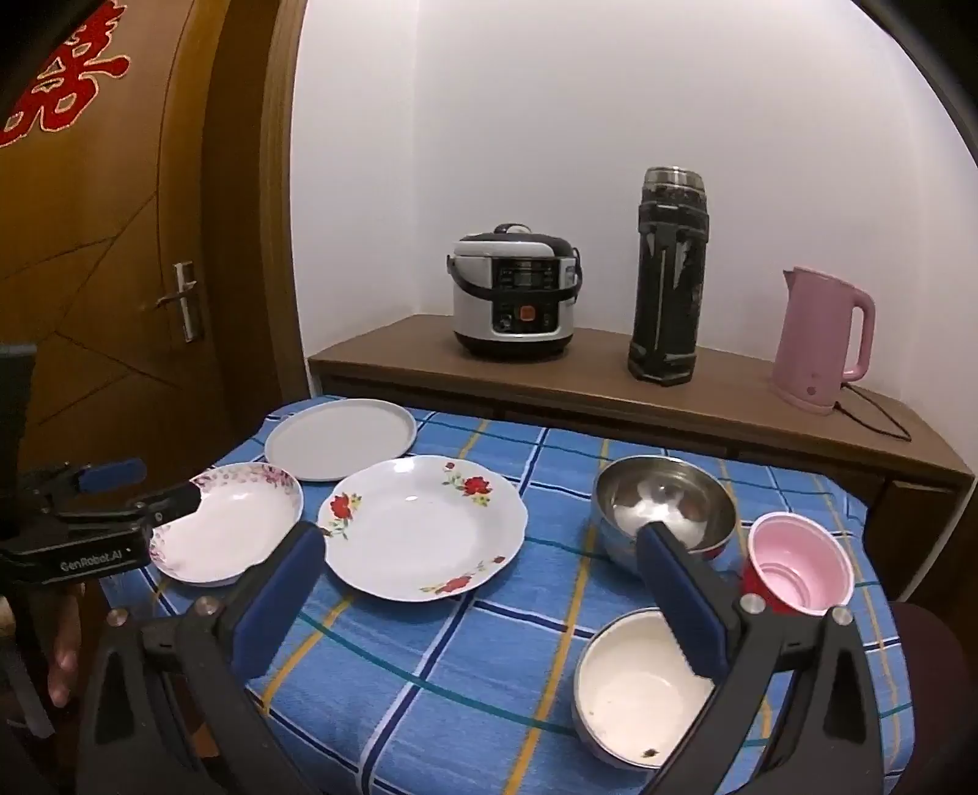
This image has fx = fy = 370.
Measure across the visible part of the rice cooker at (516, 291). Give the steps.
True size: about 19.7 cm
Edge pixels: (453, 291), (579, 291)
Size in pixels = 579 - 453 = 126 px
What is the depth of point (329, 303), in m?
0.65
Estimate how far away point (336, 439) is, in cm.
45.1
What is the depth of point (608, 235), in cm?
70.9
